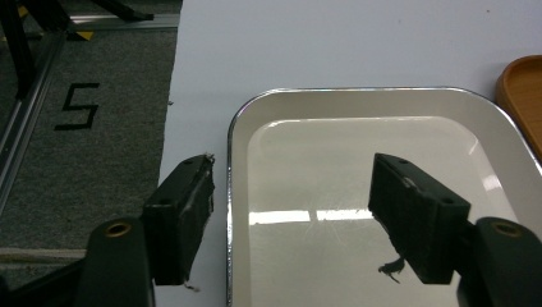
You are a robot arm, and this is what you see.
**the depth at the white tabletop at (332, 45)?**
20.3 cm.

**Could you work out the distance between the white tabletop at (332, 45) and the small metal tray at (339, 169)?**
10.0 cm.

**Are the camera and the small metal tray at (339, 169) separated by more than 8 cm?**
Yes.

